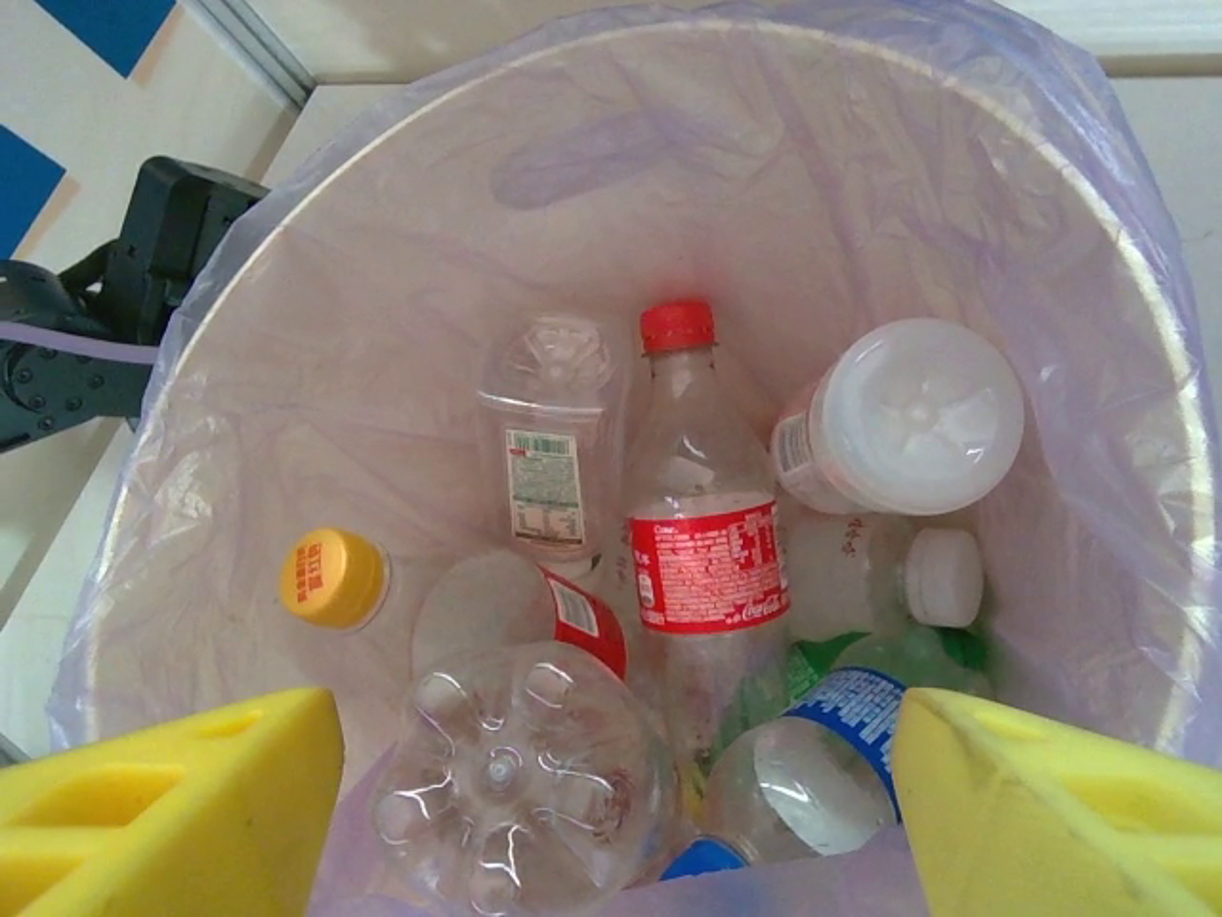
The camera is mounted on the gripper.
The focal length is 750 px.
Using column numbers that increase to the right, is the column of the red-capped bottle seen at column 701, row 488 the smaller number compared with the white-capped bottle seen at column 909, row 428?
=> Yes.
Should a person facing the camera turn left to look at the white-capped bottle seen at column 909, row 428?
=> Yes.
